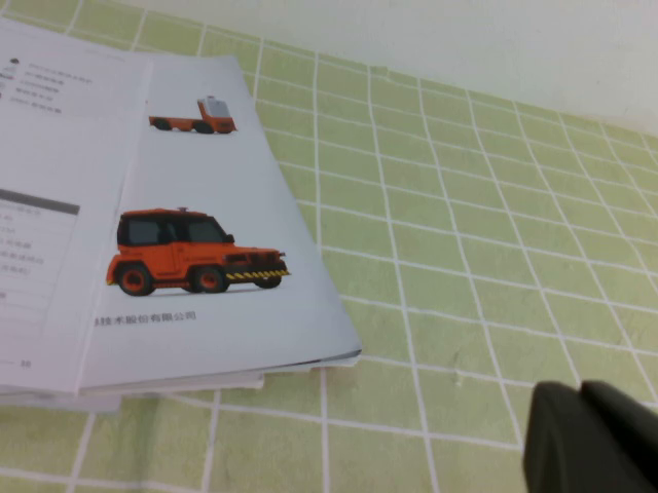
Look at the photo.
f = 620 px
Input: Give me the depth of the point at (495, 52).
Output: Estimated at 52 cm.
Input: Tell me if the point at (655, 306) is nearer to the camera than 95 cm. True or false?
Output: True
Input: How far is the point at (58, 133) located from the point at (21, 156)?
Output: 3 cm
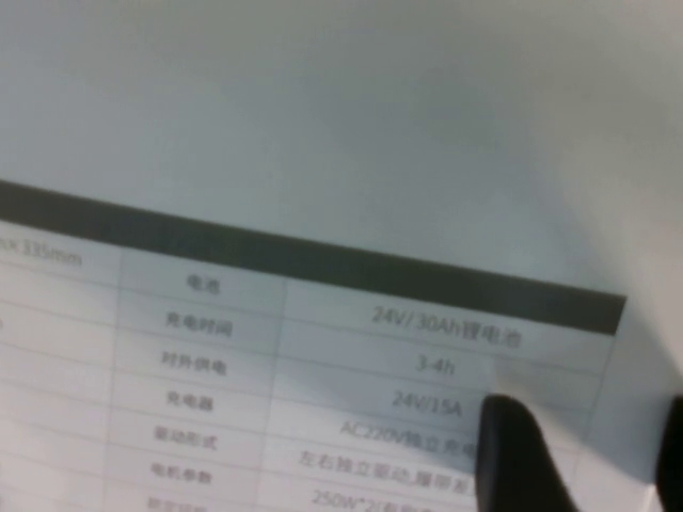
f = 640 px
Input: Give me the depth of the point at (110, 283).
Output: Estimated at 13 cm.
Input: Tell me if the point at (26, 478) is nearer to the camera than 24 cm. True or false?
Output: True
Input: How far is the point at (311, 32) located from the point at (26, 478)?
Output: 11 cm
